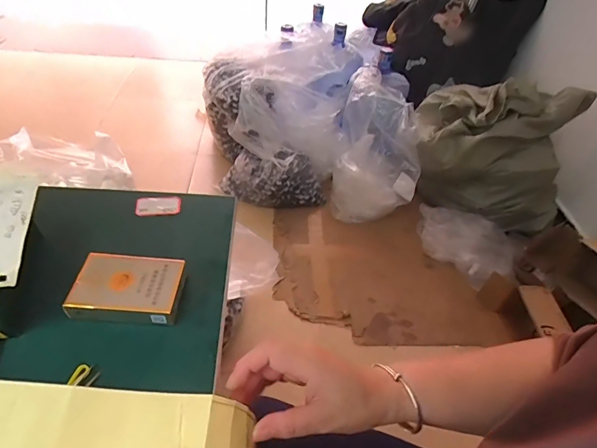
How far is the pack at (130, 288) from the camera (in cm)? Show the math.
Edge pixels: (72, 284), (181, 293)
True size: about 9.8 cm
Size in pixels = sqrt((181 - 72)^2 + (293 - 284)^2) = 109 px
Focal length: about 380 px
Distance from the camera = focal length * true size / size in pixels = 380 * 9.8 / 109 = 34.2 cm
